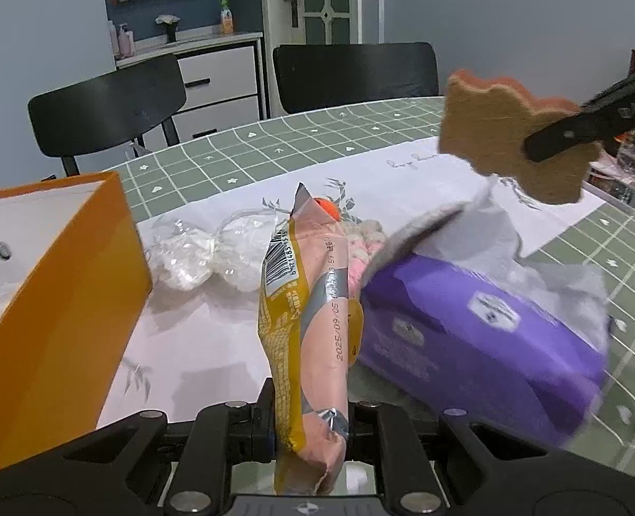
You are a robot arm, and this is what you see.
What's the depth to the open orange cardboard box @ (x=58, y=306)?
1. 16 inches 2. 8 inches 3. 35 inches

2.

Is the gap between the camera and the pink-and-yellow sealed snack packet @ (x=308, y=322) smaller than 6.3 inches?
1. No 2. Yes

2.

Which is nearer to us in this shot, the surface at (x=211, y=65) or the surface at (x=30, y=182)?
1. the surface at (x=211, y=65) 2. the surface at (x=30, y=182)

2.

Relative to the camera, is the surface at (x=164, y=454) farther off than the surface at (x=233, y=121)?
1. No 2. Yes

1.

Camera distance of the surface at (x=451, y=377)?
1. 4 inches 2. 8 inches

2.

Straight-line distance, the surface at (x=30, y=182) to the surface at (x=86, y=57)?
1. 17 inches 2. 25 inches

2.

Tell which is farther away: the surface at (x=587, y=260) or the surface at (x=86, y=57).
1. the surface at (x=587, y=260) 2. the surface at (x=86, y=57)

2.

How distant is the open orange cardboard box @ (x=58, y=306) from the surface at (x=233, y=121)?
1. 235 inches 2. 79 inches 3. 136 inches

2.

